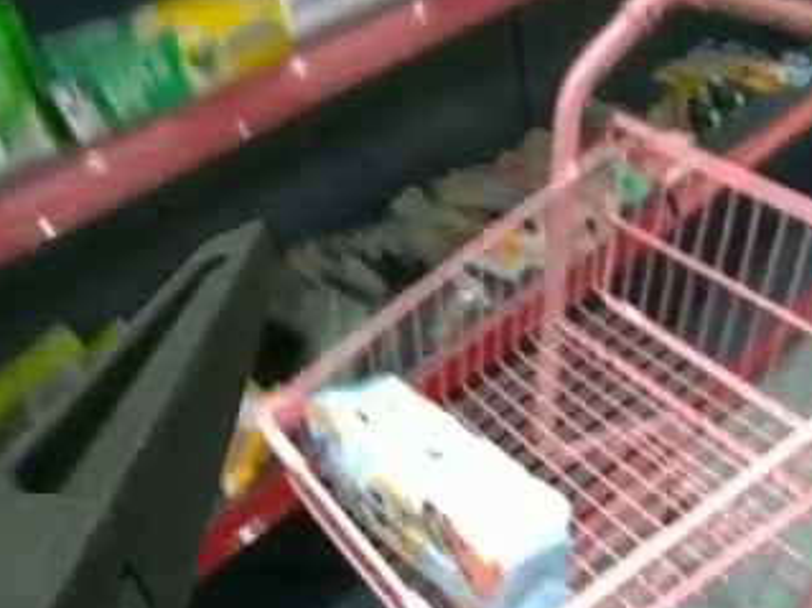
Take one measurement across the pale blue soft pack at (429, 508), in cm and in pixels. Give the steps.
True span ~ 11.1 cm
Edge pixels: (395, 550), (487, 440)
Apparent span = sqrt((487 - 395)**2 + (550 - 440)**2) = 143 px
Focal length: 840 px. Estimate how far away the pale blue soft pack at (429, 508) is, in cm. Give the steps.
Distance = focal length * true span / apparent span = 840 * 11.1 / 143 = 65.2 cm
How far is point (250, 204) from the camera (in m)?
1.019
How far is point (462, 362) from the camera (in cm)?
96.7
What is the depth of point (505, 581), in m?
0.573
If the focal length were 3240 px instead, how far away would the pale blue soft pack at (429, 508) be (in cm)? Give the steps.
Distance = focal length * true span / apparent span = 3240 * 11.1 / 143 = 251.5 cm
